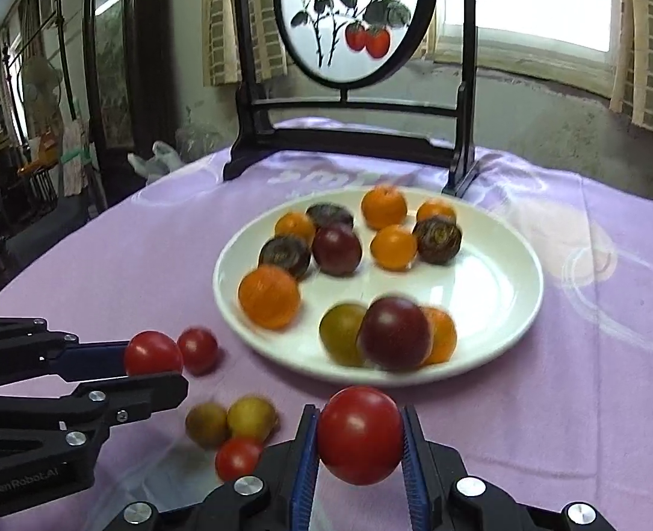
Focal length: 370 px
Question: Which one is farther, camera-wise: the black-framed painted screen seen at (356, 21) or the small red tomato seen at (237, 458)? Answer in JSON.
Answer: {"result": "black-framed painted screen"}

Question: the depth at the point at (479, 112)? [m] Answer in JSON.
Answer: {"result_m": 0.939}

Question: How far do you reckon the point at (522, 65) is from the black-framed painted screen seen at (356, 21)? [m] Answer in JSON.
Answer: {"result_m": 0.674}

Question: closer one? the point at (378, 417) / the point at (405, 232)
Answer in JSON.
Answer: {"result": "point at (378, 417)"}

